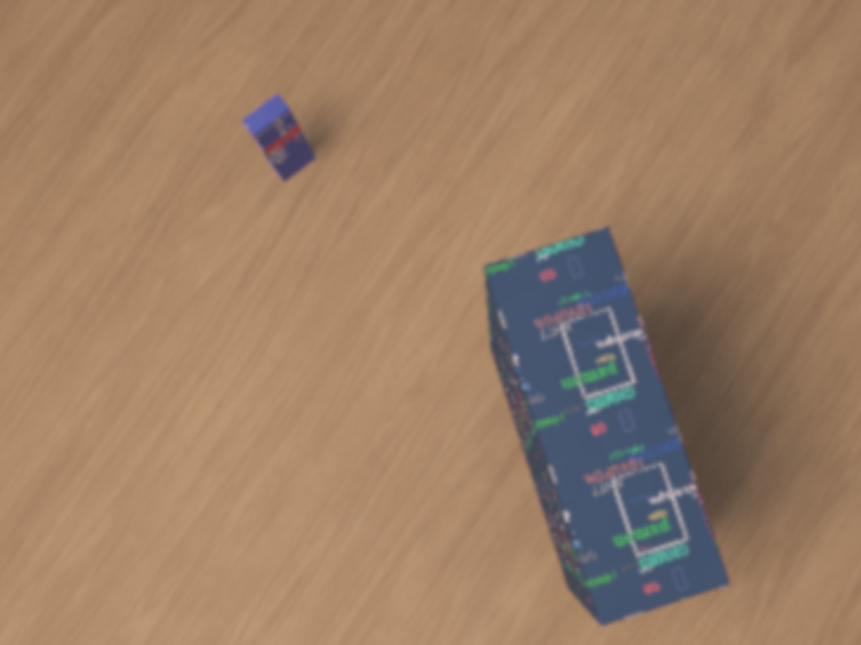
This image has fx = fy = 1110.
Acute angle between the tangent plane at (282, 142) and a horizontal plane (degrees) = 90
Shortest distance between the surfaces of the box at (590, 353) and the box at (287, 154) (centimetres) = 15.8
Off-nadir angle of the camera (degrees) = 11
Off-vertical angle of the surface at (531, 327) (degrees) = 90
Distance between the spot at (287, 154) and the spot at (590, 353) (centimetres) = 28.6
